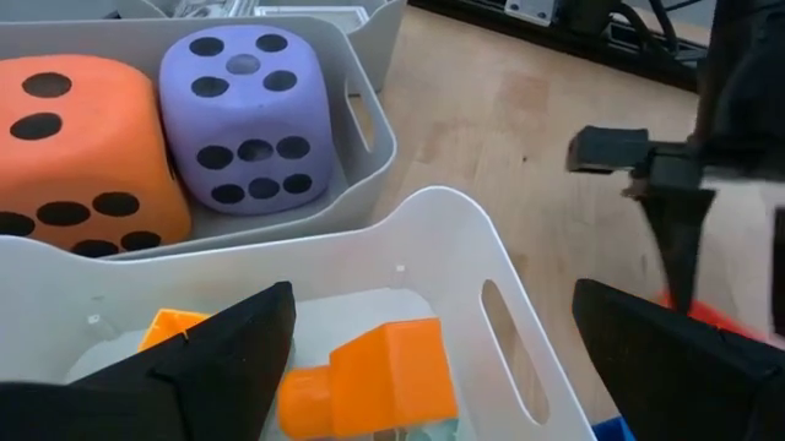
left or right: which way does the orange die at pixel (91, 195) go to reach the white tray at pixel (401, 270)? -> right
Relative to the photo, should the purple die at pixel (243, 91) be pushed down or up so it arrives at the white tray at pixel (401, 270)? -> down
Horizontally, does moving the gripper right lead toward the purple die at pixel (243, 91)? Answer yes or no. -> no
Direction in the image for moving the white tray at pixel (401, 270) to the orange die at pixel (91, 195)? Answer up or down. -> up
